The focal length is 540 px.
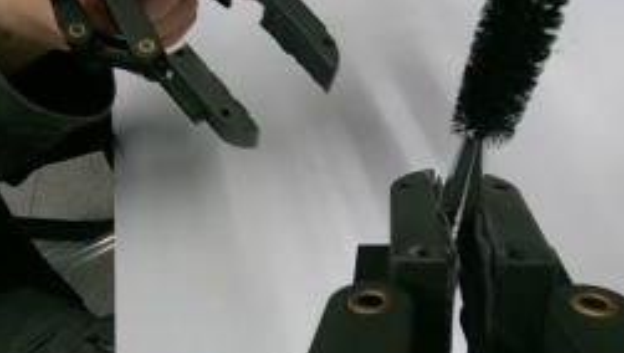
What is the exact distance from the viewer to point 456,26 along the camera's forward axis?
34.7cm

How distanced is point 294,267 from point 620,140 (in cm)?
17.4

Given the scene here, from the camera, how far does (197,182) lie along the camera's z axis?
361mm

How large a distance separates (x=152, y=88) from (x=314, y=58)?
0.904 feet

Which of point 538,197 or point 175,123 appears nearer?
point 538,197

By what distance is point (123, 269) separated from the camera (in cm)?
34.0

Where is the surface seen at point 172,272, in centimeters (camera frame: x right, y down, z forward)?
(-7.7, 5.4, 32.1)

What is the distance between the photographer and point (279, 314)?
10.64 inches

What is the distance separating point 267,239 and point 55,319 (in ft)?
0.647

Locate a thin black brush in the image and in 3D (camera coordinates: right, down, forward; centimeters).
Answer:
(515, 31), at (2.9, -2.1, 7.4)

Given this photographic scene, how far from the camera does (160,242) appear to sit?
1.119 ft

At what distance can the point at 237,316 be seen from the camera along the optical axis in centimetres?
28.1

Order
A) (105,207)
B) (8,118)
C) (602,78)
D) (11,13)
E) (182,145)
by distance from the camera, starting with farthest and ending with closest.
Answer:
1. (105,207)
2. (182,145)
3. (8,118)
4. (11,13)
5. (602,78)

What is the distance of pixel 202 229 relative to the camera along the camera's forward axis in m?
0.332

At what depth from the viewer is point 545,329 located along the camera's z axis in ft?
0.211

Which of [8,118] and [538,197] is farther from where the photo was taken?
[8,118]

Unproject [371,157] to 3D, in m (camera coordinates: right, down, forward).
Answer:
(0.035, -0.011, 0.307)

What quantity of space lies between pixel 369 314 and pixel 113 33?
201mm
